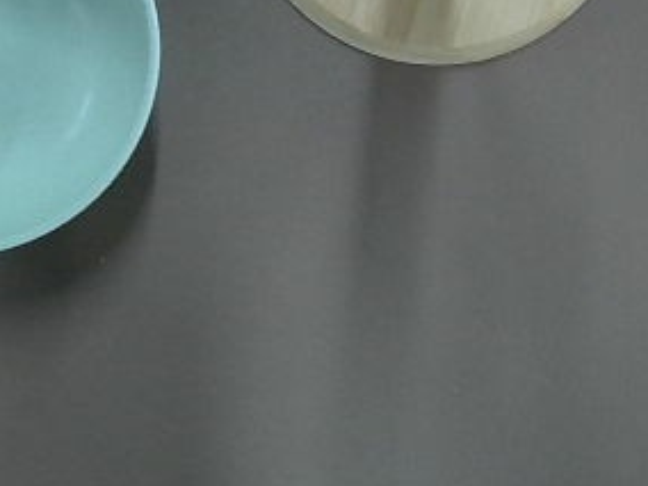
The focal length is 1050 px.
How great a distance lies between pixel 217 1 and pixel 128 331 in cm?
12.9

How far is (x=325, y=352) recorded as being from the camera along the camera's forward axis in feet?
1.305

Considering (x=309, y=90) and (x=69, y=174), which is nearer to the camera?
(x=69, y=174)

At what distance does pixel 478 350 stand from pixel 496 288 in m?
0.024

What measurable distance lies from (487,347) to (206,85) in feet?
0.470

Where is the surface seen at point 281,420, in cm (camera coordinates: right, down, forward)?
(-1.6, 6.6, 39.8)

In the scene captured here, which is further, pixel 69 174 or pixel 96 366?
pixel 96 366

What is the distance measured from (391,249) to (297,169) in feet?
0.151

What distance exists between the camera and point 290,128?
0.395m

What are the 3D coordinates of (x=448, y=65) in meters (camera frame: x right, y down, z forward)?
(0.047, -0.067, 0.396)

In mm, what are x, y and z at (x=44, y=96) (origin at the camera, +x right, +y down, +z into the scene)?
(-104, -54, 385)

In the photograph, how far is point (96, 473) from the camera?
39.5cm

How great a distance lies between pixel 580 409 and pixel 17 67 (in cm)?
24.5

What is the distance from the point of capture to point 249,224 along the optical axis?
15.56 inches

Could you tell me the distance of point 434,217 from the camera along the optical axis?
1.307ft

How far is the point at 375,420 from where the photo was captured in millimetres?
399

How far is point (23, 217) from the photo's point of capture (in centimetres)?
35.6

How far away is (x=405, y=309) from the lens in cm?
39.9

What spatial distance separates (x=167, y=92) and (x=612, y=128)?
0.550 feet

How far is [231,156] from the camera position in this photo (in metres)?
0.394
